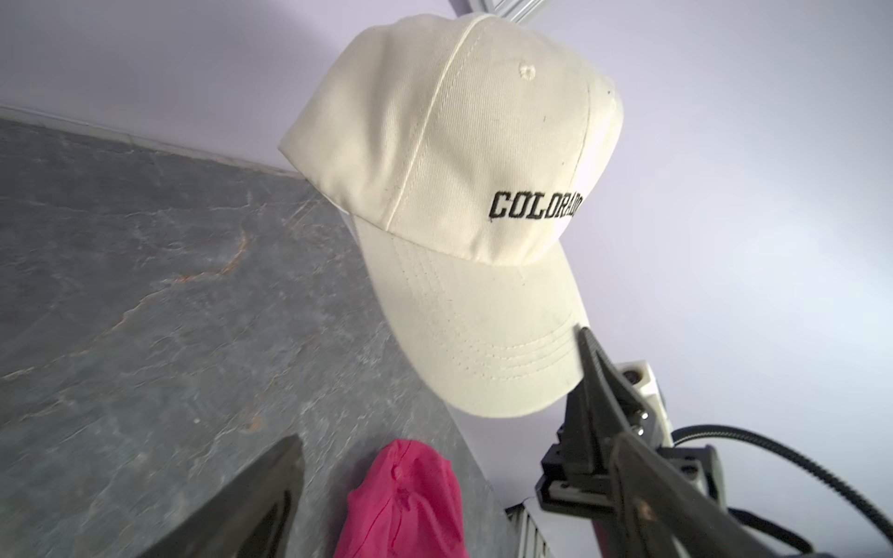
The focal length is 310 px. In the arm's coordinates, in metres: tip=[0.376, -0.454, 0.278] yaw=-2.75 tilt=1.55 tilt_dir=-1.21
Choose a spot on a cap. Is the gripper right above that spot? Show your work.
Cap: pixel (454, 132)
Spot straight below the gripper: below the image
Offset right in the image: about -0.054 m
Offset up in the image: about 0.115 m
Image right, in the arm's axes = (cos(yaw), sin(yaw)) = (cos(-2.75), sin(-2.75)) = (-0.924, -0.382)
Image up, in the arm's axes = (-sin(yaw), cos(yaw)) = (0.382, -0.924)
Move = offset right * image right + offset up * image up = -0.054 * (-0.924, -0.382) + 0.115 * (0.382, -0.924) = (0.094, -0.086) m
New position = tip + move = (0.376, -0.454) + (0.094, -0.086) = (0.470, -0.540) m
Distance to move = sqrt(0.094^2 + (-0.086)^2) = 0.127 m
Lined up (within 0.02 m)? 0.127 >= 0.02, so no
